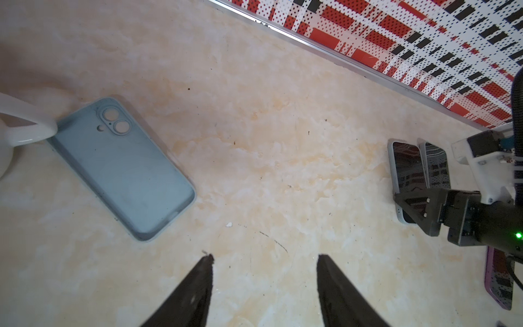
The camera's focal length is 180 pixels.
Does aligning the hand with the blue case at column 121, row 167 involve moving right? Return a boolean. false
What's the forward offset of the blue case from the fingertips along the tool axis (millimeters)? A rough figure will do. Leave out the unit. 120
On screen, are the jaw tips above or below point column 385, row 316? above
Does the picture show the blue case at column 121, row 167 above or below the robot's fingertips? above
